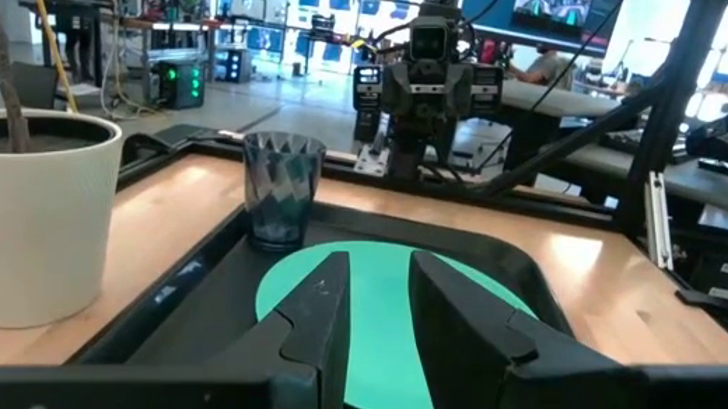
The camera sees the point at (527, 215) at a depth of 0.737 m.
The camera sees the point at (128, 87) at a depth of 4.508 m.
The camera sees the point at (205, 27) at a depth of 4.968 m.
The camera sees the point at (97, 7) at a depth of 3.748 m.
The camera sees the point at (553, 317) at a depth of 0.431 m.
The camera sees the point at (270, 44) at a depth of 5.457 m.
